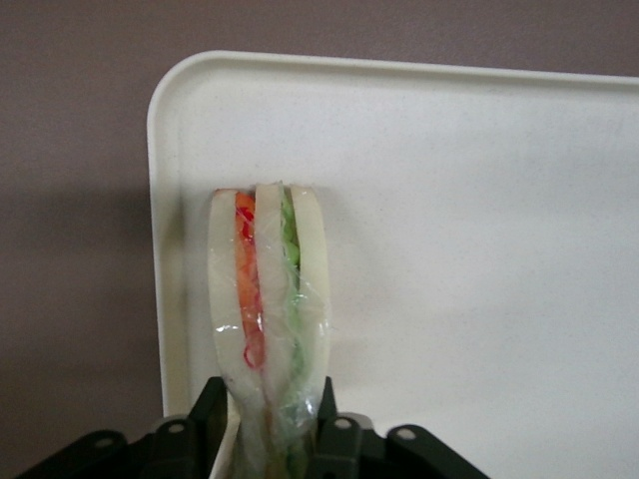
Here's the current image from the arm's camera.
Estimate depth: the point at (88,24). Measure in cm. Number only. 17.3
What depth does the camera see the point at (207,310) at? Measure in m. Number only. 0.200
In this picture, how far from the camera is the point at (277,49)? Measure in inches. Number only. 7.1
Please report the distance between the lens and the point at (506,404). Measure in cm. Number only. 23.1
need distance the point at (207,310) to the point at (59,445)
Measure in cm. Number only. 11.9
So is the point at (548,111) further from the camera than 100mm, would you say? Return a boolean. True
